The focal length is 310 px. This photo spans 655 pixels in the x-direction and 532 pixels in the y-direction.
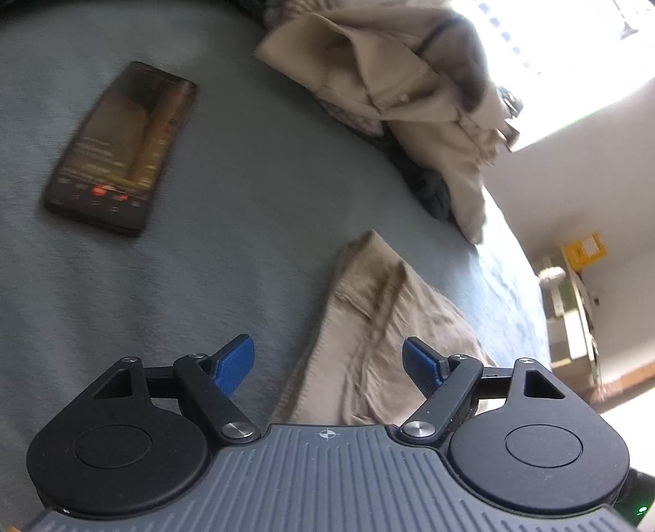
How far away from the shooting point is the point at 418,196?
0.427m

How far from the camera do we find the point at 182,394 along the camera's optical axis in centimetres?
8.3

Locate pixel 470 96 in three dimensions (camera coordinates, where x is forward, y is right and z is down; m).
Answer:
(0.338, 0.193, -0.240)

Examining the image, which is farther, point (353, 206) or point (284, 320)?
point (353, 206)

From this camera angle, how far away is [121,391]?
7.8 centimetres

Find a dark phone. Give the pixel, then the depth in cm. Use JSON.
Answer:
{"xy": [123, 147], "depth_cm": 15.9}

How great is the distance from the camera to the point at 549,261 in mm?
1552

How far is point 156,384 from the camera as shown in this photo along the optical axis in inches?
3.39

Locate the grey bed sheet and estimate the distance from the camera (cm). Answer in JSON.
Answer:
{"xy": [245, 254], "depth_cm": 20.7}

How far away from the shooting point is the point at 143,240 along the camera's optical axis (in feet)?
0.527

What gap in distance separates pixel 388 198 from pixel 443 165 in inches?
4.89

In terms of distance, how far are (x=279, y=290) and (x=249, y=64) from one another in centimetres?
27.4

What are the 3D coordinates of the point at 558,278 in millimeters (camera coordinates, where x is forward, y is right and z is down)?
(1059, 986, 23)

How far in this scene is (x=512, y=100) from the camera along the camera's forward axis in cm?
138.6

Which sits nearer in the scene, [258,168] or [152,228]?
[152,228]

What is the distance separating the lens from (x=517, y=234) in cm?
159.7

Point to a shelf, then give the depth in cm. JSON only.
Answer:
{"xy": [574, 294], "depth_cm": 128.8}

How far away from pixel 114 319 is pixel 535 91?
229.3cm

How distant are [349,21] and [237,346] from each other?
0.345 m

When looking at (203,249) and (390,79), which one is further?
(390,79)
